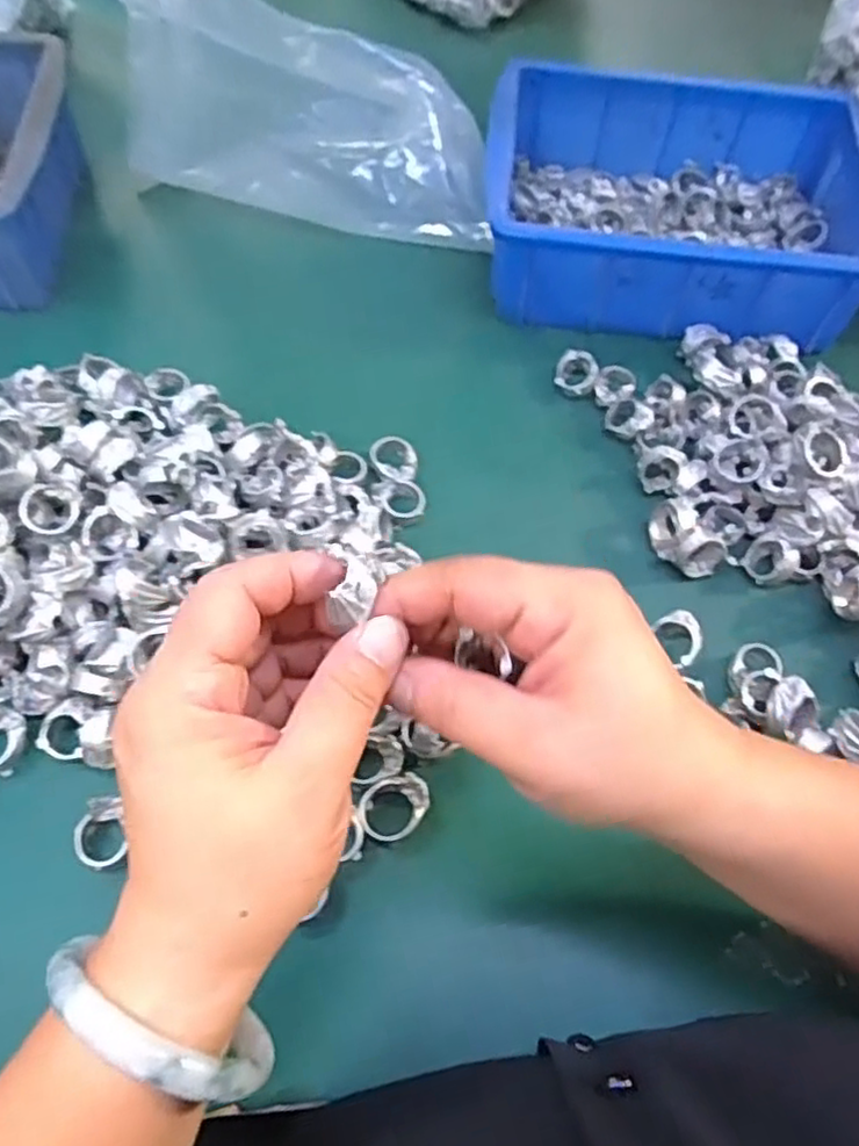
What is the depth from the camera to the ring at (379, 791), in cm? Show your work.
Opposite edges: (355, 806), (430, 806)
Real size parallel to the image plane ~ 3.3 cm
Size in the image = 430 - 355 = 75 px
Focal length ~ 750 px
Depth = focal length * real size / size in the image = 750 * 3.3 / 75 = 33.0 cm
